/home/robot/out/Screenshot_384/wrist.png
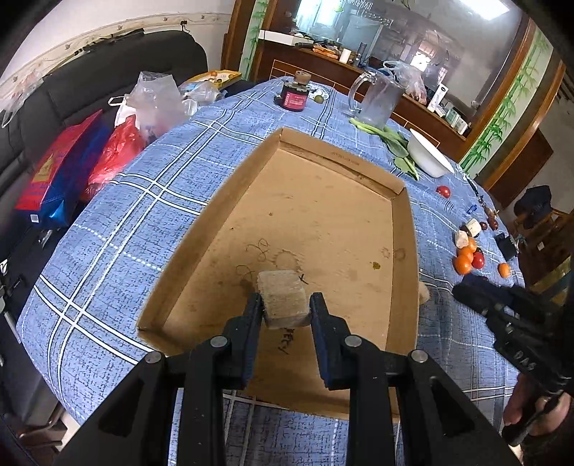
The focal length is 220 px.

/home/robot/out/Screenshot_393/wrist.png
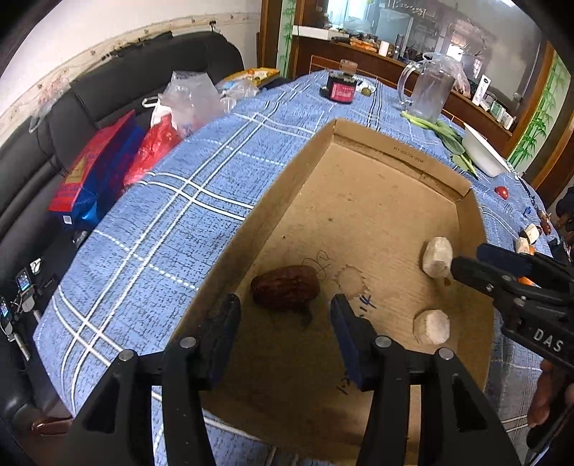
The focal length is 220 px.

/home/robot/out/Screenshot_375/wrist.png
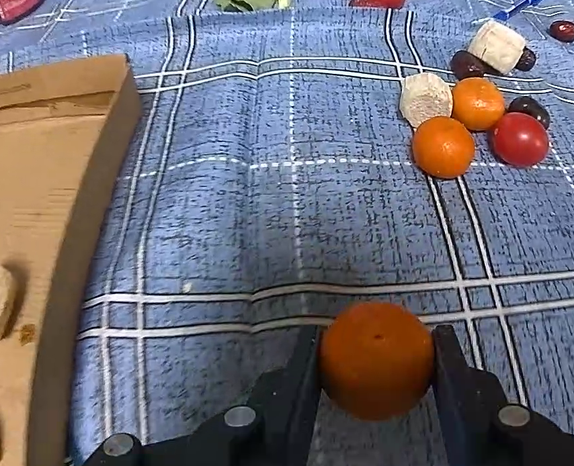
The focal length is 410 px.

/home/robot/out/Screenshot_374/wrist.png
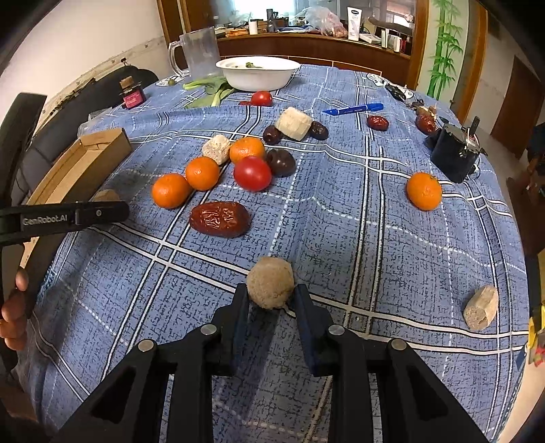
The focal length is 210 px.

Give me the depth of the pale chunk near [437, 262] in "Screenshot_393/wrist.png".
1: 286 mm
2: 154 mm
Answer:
2
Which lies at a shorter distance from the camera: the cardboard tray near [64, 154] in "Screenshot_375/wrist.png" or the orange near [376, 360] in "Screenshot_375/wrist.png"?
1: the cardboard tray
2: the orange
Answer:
2
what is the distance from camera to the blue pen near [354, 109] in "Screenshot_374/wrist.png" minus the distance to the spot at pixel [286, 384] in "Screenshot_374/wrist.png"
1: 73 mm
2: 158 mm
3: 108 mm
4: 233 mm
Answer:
2
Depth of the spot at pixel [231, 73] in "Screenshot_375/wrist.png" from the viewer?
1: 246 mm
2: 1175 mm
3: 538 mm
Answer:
1
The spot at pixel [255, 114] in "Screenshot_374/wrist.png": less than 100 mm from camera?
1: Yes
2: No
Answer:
2
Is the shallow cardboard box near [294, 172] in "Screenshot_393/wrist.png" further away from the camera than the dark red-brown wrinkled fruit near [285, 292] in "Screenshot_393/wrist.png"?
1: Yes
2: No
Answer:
1
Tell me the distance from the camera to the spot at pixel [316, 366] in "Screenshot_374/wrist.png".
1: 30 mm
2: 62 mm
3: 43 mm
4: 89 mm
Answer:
2
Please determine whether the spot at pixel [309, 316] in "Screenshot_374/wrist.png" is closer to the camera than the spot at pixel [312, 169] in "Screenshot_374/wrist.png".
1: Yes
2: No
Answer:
1
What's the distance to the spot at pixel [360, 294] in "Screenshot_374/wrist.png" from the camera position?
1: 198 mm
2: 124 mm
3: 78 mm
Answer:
2
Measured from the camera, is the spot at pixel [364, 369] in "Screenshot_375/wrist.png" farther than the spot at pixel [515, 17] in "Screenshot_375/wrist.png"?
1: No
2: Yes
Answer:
1
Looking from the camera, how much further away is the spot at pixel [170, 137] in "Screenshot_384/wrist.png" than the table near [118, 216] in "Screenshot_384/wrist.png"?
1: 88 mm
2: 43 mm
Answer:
1
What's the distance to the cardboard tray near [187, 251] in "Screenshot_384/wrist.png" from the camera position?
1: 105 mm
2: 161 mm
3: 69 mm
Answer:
2
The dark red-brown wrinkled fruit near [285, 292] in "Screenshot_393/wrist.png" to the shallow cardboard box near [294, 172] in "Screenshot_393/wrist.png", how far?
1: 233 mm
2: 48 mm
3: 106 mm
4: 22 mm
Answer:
3
